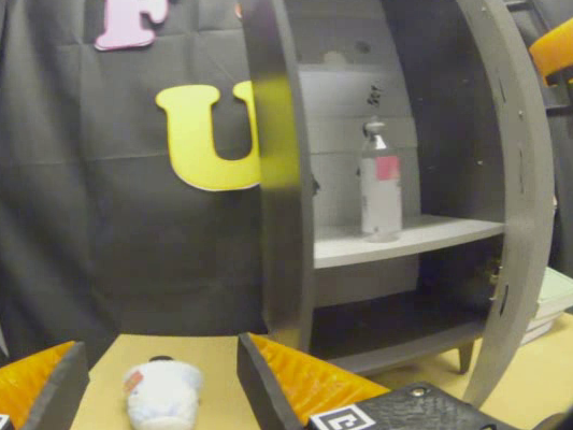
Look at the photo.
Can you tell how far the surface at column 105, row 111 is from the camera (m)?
Looks like 0.813 m.

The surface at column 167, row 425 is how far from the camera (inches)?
Around 16.9 in.

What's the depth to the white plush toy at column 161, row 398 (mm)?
Around 458 mm.

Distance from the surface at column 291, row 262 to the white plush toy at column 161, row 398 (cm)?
I'd say 32.0 cm.

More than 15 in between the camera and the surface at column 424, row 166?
Yes

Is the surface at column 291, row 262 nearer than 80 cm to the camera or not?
Yes

